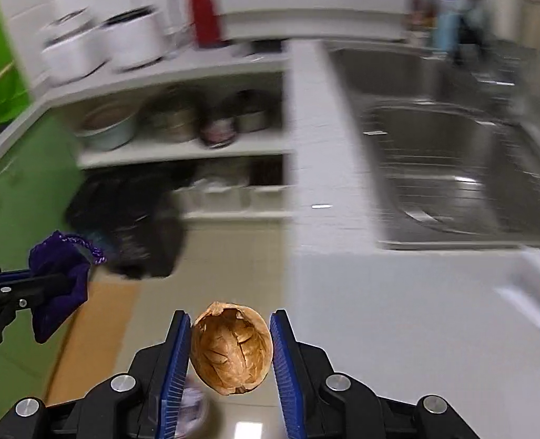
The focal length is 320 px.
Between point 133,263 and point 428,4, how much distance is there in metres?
1.479

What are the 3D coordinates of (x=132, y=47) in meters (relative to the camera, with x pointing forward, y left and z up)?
(0.921, 0.448, 0.601)

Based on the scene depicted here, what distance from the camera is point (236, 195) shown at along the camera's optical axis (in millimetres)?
1349

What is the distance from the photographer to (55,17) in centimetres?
99.0

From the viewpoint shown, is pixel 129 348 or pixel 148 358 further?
pixel 129 348

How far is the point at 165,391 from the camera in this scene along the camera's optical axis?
0.228 ft

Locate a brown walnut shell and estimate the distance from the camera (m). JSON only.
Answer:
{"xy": [232, 349], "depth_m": 0.119}

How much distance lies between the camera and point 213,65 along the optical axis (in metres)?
0.912

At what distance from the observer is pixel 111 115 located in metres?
1.292

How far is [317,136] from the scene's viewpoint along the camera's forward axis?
45.2 centimetres

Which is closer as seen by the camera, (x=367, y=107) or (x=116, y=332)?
(x=367, y=107)

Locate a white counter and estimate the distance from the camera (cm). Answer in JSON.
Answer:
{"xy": [438, 333], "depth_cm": 23.6}

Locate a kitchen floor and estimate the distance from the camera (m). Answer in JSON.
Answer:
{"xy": [228, 229], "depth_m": 1.480}

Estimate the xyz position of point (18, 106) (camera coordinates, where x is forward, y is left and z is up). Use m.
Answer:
(0.963, 0.999, 0.494)

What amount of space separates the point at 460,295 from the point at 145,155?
4.005ft

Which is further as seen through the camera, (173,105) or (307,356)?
(173,105)

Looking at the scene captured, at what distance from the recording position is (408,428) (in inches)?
2.42

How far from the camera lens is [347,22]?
31.57 inches

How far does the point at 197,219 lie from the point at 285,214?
0.394 meters

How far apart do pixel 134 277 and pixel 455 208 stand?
4.077 ft
